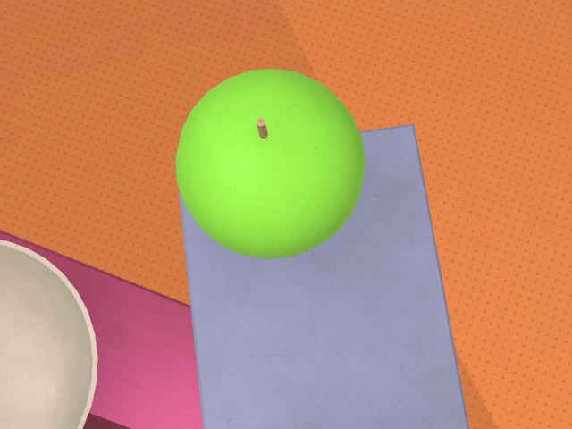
The distance between the lens and the point at <407, 317> is 0.3 meters.
In this photo, of the point at <443, 267> and the point at <274, 296>, the more distant one is the point at <443, 267>.
Taking depth into account, the point at <407, 317> and the point at <93, 280> are 0.3 meters apart.
The range from the camera to the point at <74, 63> is 1.6 meters.
For the point at <485, 323> versus the point at <93, 280>, closer to the camera is the point at <93, 280>.
